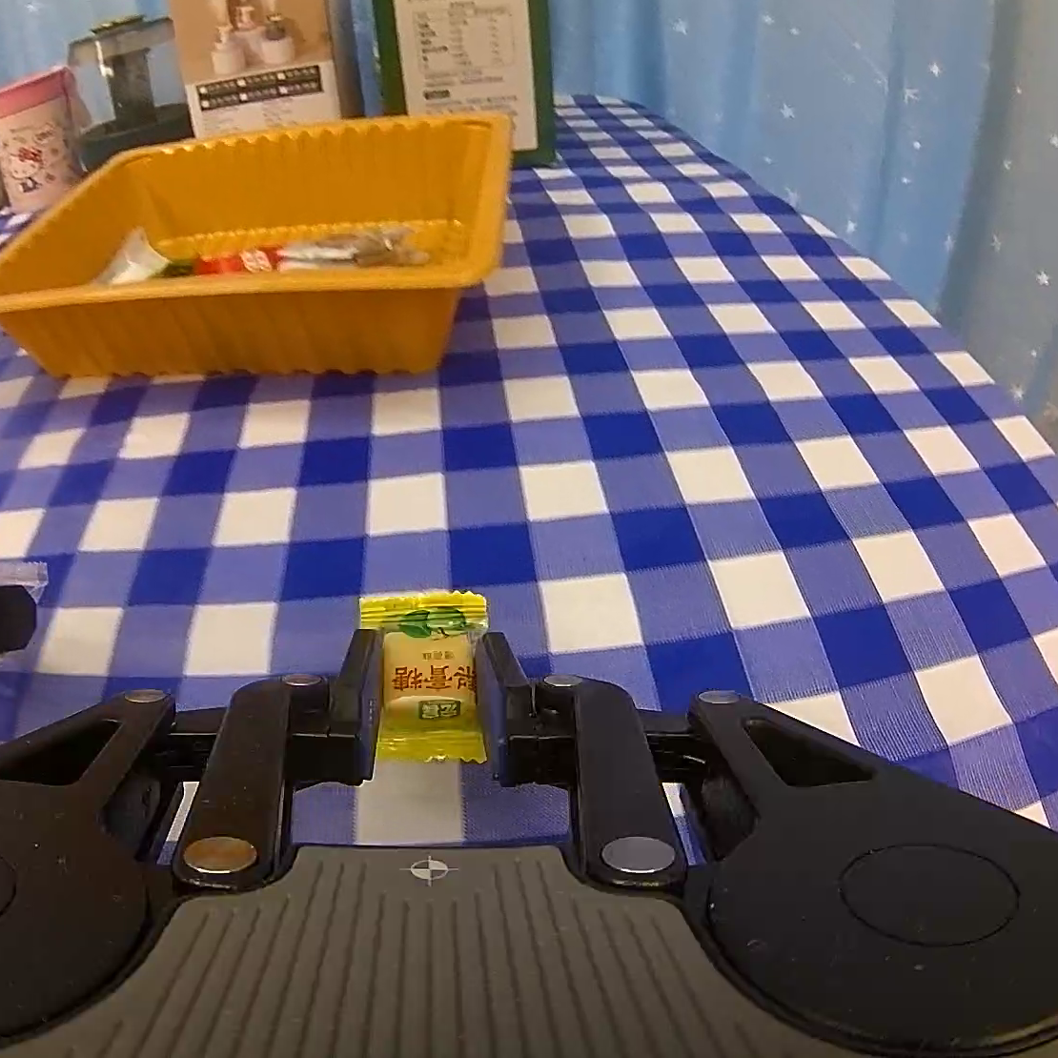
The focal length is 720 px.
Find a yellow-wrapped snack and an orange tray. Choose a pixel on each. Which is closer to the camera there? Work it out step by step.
Yellow-wrapped snack: pixel (432, 634), depth: about 13.9 cm
Orange tray: pixel (432, 173), depth: about 41.0 cm
Depths: 13.9 < 41.0
Closer: yellow-wrapped snack
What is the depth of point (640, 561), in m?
0.223
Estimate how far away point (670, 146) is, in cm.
53.5
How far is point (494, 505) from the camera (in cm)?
25.0
